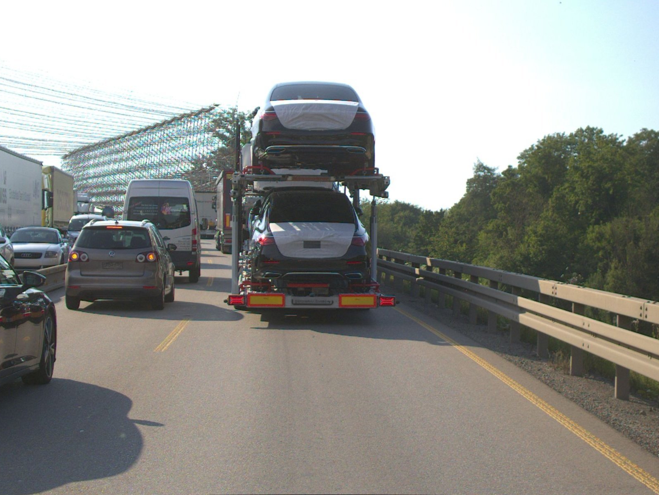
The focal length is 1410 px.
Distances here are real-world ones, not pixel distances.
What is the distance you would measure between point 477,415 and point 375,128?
9911 millimetres

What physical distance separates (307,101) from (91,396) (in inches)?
359

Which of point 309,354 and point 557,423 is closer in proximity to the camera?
point 557,423

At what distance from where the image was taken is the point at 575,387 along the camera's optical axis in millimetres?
13841

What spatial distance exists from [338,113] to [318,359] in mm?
5665

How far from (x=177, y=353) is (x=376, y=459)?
25.1 ft

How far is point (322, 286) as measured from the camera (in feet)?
73.8

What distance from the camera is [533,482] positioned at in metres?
8.58

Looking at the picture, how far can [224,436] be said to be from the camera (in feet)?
34.0

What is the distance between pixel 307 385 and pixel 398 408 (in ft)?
6.12

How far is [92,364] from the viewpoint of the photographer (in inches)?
603

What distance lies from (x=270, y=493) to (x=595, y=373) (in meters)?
7.90

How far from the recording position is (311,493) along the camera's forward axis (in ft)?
27.0

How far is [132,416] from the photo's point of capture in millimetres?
11288

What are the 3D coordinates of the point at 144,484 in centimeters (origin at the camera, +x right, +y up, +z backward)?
(-109, -139, -834)

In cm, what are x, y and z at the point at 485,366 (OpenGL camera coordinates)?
(169, -129, -1537)

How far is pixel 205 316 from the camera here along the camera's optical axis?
22779mm

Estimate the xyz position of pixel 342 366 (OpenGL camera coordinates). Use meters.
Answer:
(0.14, -1.28, -15.30)

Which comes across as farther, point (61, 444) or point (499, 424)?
point (499, 424)

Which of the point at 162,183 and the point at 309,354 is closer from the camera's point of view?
the point at 309,354

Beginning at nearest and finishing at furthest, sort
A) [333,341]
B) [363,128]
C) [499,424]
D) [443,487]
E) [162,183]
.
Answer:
[443,487]
[499,424]
[333,341]
[363,128]
[162,183]

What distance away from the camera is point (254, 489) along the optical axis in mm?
8235

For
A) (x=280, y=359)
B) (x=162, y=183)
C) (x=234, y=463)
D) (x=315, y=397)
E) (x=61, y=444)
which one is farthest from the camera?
(x=162, y=183)
